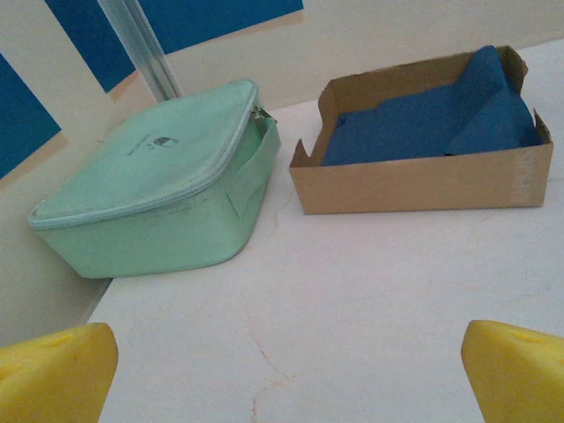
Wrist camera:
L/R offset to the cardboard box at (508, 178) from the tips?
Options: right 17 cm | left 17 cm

right 17 cm

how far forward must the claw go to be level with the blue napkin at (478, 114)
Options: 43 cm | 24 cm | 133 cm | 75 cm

24 cm

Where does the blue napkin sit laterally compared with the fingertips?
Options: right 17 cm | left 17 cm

right 17 cm

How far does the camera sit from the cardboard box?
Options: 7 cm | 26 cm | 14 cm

26 cm

